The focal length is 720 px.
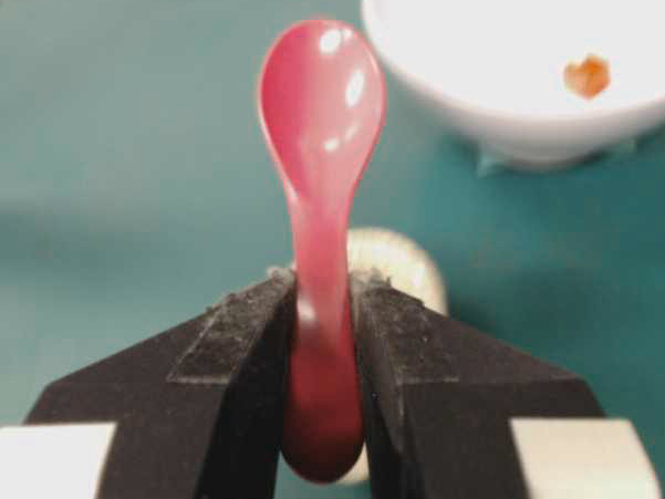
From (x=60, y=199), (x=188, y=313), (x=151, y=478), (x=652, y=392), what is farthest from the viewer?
(x=60, y=199)

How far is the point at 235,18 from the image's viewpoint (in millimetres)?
445

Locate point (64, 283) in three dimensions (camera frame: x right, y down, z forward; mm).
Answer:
(-123, 16, 329)

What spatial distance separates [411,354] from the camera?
9.9 cm

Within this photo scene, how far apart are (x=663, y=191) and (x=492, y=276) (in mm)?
81

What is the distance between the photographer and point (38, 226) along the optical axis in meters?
0.357

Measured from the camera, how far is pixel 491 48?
0.344 meters

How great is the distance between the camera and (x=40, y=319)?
0.317 metres

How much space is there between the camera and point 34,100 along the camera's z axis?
43.0 centimetres

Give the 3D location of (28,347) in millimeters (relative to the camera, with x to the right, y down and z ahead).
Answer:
(-131, 42, 308)

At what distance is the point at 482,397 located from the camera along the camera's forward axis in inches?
3.30

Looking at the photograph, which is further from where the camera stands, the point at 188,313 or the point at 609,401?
the point at 188,313

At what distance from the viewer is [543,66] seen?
34.4 cm

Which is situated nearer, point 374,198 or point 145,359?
point 145,359

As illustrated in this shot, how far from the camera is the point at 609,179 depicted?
12.11 inches

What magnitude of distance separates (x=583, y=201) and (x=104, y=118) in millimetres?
260

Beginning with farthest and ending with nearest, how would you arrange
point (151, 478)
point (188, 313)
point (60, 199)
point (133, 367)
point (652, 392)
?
point (60, 199), point (188, 313), point (652, 392), point (133, 367), point (151, 478)

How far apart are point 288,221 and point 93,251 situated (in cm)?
9.4

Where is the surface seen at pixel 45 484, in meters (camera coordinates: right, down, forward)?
(-0.028, 0.023, 0.070)

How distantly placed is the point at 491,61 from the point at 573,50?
0.133 ft

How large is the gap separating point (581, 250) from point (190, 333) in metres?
0.216

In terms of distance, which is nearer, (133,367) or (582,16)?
(133,367)
